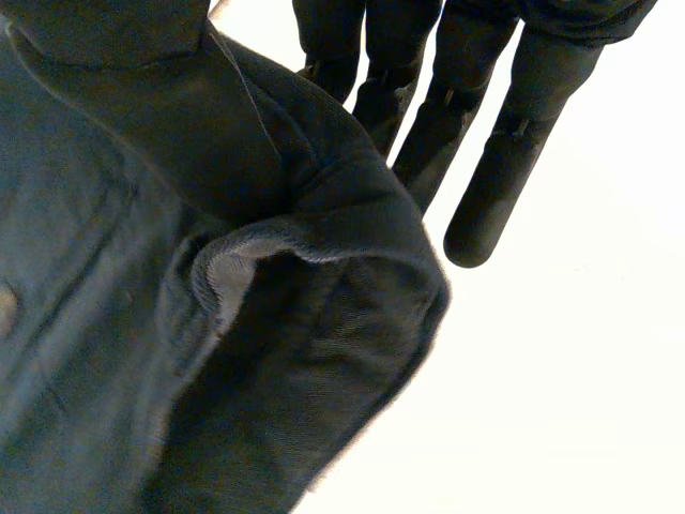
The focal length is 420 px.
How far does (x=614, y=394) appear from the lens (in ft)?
2.005

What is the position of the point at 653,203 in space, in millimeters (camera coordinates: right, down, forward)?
(479, -76, 636)

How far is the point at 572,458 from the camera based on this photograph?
0.613m

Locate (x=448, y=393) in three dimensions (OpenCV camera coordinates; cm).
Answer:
(17.6, 22.3, 67.0)

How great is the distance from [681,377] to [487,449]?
291 millimetres

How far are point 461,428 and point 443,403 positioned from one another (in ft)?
0.151

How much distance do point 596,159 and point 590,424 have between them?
0.407m

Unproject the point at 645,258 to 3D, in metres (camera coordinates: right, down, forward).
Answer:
(0.461, 0.007, 0.627)

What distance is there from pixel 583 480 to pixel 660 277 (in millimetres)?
317

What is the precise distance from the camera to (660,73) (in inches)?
25.85

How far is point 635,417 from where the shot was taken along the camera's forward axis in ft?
1.970

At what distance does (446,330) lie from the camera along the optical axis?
0.686 metres

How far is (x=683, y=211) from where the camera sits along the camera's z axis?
625 mm

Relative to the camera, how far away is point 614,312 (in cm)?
62.7

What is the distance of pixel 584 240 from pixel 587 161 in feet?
0.423

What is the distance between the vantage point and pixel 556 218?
0.668m

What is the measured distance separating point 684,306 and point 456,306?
0.321m

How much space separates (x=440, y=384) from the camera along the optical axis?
67.6 centimetres
